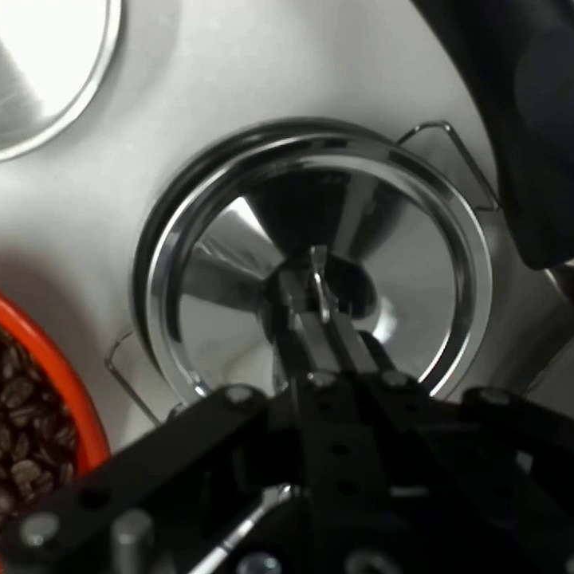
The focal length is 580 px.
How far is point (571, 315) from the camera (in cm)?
21.7
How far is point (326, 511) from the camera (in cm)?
8.3
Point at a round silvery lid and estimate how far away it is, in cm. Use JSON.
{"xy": [305, 184], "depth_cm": 17.4}
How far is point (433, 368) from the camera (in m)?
0.192
